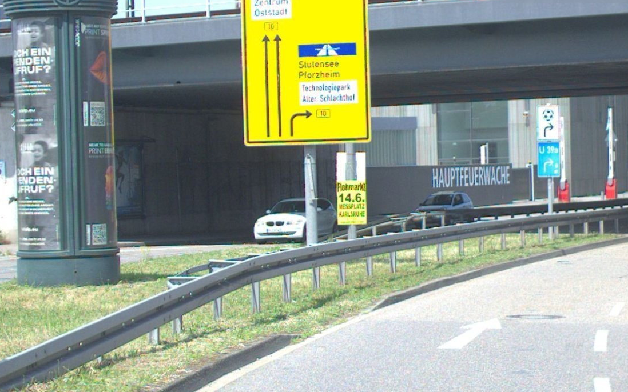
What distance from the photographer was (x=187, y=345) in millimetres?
18243

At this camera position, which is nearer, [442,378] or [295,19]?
[442,378]

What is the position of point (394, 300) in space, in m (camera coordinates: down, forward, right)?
(1.44, 27.16, 1.12)

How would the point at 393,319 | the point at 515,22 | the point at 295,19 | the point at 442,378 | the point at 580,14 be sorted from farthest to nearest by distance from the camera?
1. the point at 515,22
2. the point at 580,14
3. the point at 295,19
4. the point at 393,319
5. the point at 442,378

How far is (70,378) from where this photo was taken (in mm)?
14654

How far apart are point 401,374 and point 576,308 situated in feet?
32.6

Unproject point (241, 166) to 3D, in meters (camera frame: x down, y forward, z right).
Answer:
(-1.19, 79.62, -2.95)

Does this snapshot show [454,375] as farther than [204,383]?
Yes

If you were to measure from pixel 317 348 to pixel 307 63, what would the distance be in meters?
18.1

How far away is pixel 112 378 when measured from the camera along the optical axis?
1489cm

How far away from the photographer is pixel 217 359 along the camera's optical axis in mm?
16824

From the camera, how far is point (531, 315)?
25.3 meters

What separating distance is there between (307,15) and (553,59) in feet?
66.2

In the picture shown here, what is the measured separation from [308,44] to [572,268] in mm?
6635

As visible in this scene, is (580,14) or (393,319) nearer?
(393,319)

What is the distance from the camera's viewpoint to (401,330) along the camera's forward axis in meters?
22.3

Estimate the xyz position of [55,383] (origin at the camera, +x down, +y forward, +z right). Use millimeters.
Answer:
(1346, 14106, -1861)

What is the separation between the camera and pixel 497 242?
137 ft

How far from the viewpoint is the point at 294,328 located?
20.9 metres

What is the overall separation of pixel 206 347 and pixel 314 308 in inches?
270

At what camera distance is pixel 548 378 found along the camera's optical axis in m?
16.9

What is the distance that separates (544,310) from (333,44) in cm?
1202

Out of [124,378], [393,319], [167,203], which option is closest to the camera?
[124,378]
